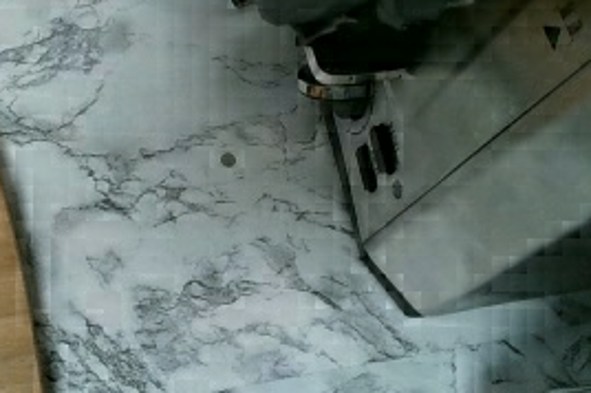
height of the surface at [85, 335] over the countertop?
~0.0 cm
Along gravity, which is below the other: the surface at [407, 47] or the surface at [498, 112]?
The surface at [407, 47]
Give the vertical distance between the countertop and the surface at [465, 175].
~9.6 cm
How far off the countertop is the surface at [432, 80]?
~9.7 cm
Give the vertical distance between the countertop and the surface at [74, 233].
~0.0 cm
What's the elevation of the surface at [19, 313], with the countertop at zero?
~1.8 cm
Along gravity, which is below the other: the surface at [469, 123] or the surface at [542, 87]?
The surface at [469, 123]
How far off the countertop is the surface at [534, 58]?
~13.4 cm
